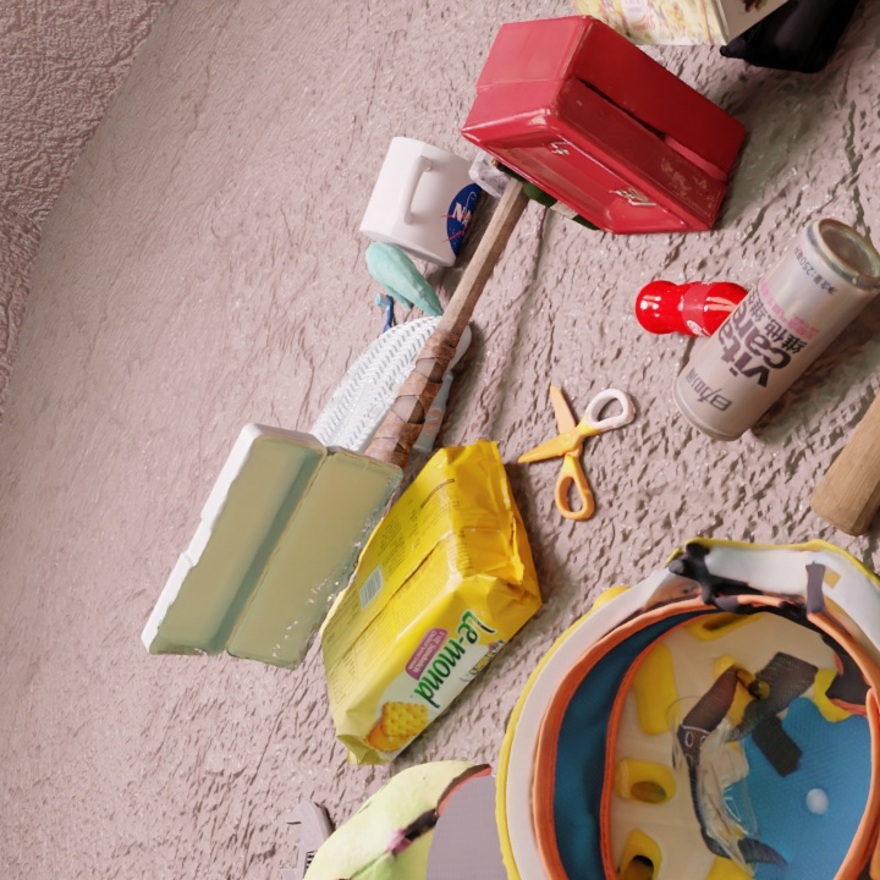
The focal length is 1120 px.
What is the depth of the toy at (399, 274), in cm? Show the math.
Opposite edges: (369, 245), (439, 316)
Real size across the view: about 9.3 cm
Size in the image = sqrt((439 - 369)^2 + (316 - 245)^2) = 100 px
Depth = focal length * real size / size in the image = 1120 * 9.3 / 100 = 104.2 cm
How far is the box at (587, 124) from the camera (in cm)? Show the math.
Opposite edges: (489, 50), (721, 205)
Real size across the view: about 19.0 cm
Size in the image = sqrt((721 - 489)^2 + (205 - 50)^2) = 279 px
Depth = focal length * real size / size in the image = 1120 * 19.0 / 279 = 76.3 cm
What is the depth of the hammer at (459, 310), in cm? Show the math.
Opposite edges: (526, 194), (383, 462)
Real size across the view: about 24.8 cm
Size in the image = sqrt((526 - 383)^2 + (462 - 194)^2) = 304 px
Depth = focal length * real size / size in the image = 1120 * 24.8 / 304 = 91.4 cm
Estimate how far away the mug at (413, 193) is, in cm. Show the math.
Opposite edges: (448, 151), (409, 254)
Real size across the view: about 10.2 cm
Size in the image = sqrt((448 - 409)^2 + (254 - 151)^2) = 110 px
Depth = focal length * real size / size in the image = 1120 * 10.2 / 110 = 103.9 cm
